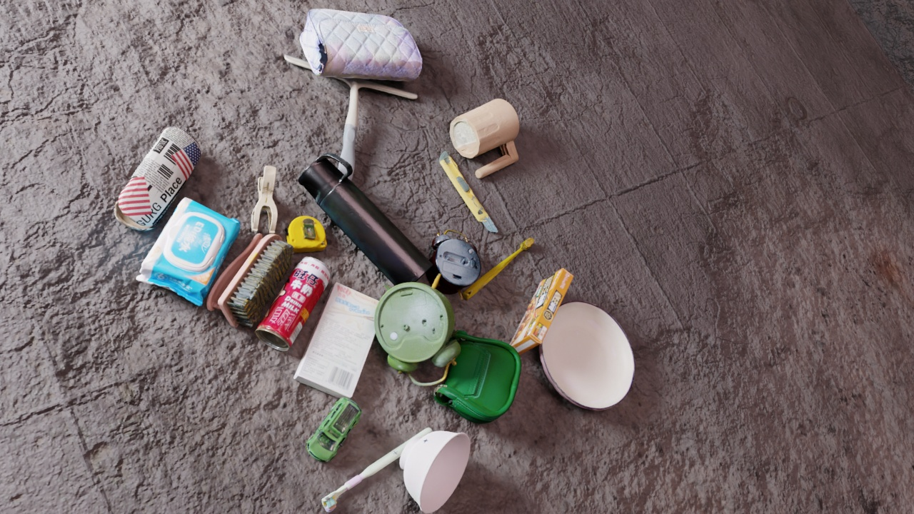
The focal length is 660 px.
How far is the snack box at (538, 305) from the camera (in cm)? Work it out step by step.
Edge pixels: (562, 268), (519, 354)
True size across the view: about 16.2 cm
Size in the image = sqrt((562 - 519)^2 + (354 - 268)^2) = 96 px
Depth = focal length * true size / size in the image = 660 * 16.2 / 96 = 111.4 cm
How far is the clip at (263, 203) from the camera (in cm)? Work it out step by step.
Edge pixels: (274, 166), (269, 232)
True size across the view: about 10.0 cm
Size in the image = sqrt((274 - 269)^2 + (232 - 166)^2) = 66 px
Depth = focal length * true size / size in the image = 660 * 10.0 / 66 = 100.0 cm
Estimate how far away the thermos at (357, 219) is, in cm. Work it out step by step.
Edge pixels: (313, 161), (416, 281)
True size across the view: about 24.6 cm
Size in the image = sqrt((416 - 313)^2 + (281 - 161)^2) = 158 px
Depth = focal length * true size / size in the image = 660 * 24.6 / 158 = 102.8 cm
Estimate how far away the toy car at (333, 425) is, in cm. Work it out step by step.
Edge pixels: (355, 402), (314, 457)
True size across the view: about 9.5 cm
Size in the image = sqrt((355 - 314)^2 + (457 - 402)^2) = 69 px
Depth = focal length * true size / size in the image = 660 * 9.5 / 69 = 90.9 cm
